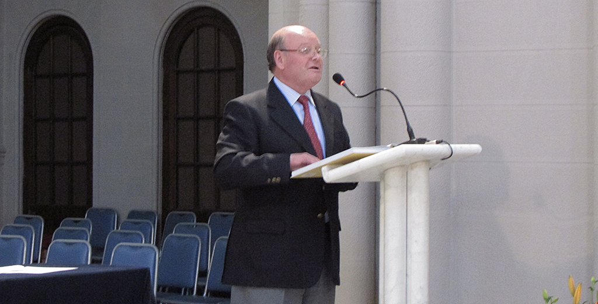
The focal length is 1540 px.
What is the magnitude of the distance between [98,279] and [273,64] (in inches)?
74.2

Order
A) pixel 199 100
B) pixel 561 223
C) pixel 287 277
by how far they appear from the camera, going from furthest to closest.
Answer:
pixel 199 100 → pixel 561 223 → pixel 287 277

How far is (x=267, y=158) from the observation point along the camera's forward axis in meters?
4.37

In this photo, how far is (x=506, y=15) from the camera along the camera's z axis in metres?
7.77

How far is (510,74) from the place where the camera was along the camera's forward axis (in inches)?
305

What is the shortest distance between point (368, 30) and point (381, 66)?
0.32 meters

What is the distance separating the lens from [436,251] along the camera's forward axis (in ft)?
25.7

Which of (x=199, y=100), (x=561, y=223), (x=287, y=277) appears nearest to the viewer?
(x=287, y=277)

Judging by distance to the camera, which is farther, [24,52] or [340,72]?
[24,52]

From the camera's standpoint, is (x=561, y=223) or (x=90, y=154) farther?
(x=90, y=154)

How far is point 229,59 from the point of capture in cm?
1745

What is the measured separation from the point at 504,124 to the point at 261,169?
3.62 meters

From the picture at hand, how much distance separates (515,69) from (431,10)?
1.71 feet

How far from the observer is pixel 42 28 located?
19266 mm

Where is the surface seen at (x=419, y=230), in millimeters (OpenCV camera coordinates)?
(312, 201, 3969)

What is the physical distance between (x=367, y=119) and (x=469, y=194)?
2.46 ft

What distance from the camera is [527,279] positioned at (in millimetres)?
7703

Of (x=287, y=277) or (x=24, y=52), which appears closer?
(x=287, y=277)

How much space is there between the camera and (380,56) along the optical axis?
27.0ft

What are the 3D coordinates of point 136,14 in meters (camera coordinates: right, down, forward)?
(-1.91, -1.61, 18.08)

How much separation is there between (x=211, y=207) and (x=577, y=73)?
34.2ft

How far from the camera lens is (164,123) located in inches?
711

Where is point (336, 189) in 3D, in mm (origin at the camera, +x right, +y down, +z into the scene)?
(116, 118, 4824)
